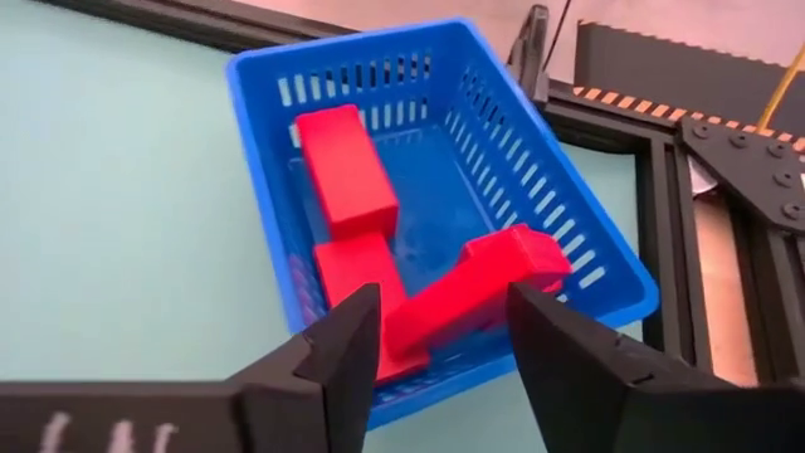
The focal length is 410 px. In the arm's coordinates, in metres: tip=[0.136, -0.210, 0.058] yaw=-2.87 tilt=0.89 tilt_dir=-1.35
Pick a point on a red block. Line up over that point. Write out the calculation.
Red block: at (472, 296)
Where the gripper would land: (434, 320)
Offset right in the picture ≈ 0.011 m
Offset up in the picture ≈ 0.004 m
Picture right, in the arm's axes = (cos(yaw), sin(yaw)) = (cos(-2.87), sin(-2.87)) = (-0.963, -0.268)
Picture up, in the arm's axes = (-sin(yaw), cos(yaw)) = (0.268, -0.963)
Move = offset right × picture right + offset up × picture up = 0.011 × (-0.963, -0.268) + 0.004 × (0.268, -0.963) = (-0.010, -0.007) m
Target = tip + move = (0.136, -0.210) + (-0.010, -0.007) = (0.126, -0.217) m
Distance to move = √((-0.010)² + (-0.007)²) = 0.012 m
Lined up before moving (within 0.02 m)? 0.012 < 0.02, so yes
